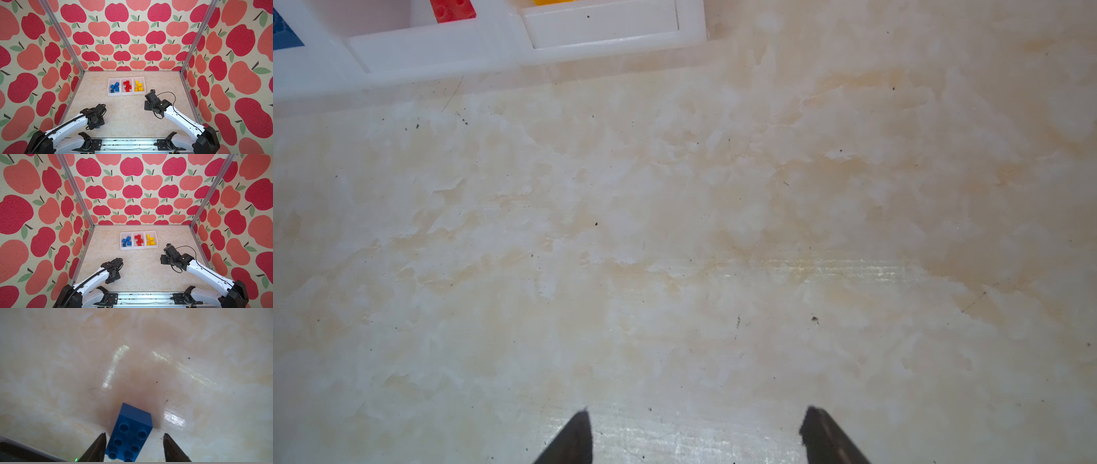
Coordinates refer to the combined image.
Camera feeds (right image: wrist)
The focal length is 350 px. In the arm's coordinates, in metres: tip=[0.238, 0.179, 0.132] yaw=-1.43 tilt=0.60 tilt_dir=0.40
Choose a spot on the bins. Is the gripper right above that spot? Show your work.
Bins: pixel (604, 28)
Spot straight below the gripper: (726, 343)
Offset right in the image ~ -0.066 m
Offset up in the image ~ 0.172 m
Image right, in the arm's axes = (cos(yaw), sin(yaw)) = (cos(-1.43), sin(-1.43)) = (0.140, -0.990)
Image up, in the arm's axes = (-sin(yaw), cos(yaw)) = (0.990, 0.140)
Move = offset right * image right + offset up * image up = -0.066 * (0.140, -0.990) + 0.172 * (0.990, 0.140) = (0.161, 0.089) m
Goal = tip + move = (0.238, 0.179) + (0.161, 0.089) = (0.399, 0.268) m
Length of the move = sqrt(0.161**2 + 0.089**2) = 0.184 m
Lined up (within 0.02 m)? 0.184 >= 0.02, so no
